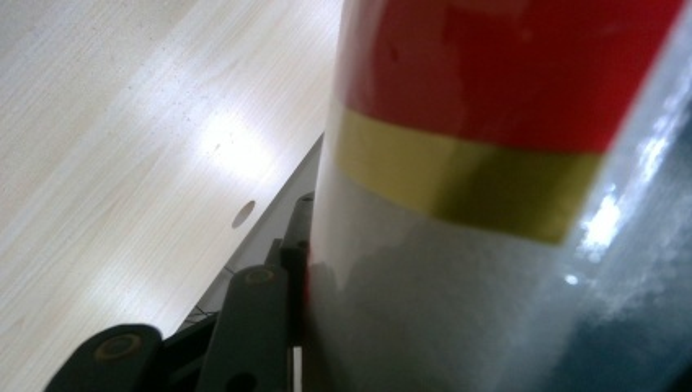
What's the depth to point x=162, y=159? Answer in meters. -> I'd say 0.289m.
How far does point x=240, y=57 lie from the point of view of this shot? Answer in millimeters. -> Somewhere near 295mm.
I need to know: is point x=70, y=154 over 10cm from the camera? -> yep
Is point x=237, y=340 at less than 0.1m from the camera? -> yep
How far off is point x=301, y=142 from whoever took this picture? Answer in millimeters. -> Its depth is about 566mm.
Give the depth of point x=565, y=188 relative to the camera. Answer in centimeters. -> Close to 5.3cm.
